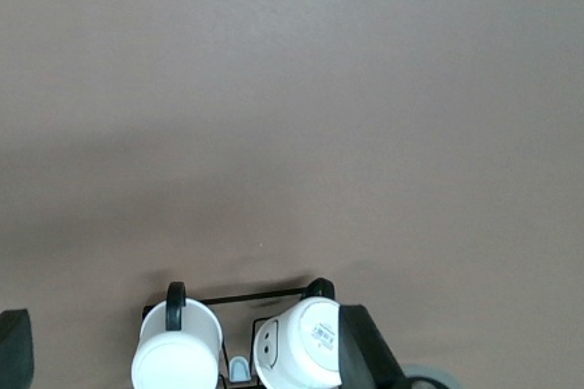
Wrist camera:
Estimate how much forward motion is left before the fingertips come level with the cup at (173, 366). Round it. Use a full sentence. The remaining forward travel before the fingers are even with the cup at (173, 366) is 0.31 meters.
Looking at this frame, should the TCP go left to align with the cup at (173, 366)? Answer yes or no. yes
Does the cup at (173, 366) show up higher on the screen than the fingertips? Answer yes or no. No.
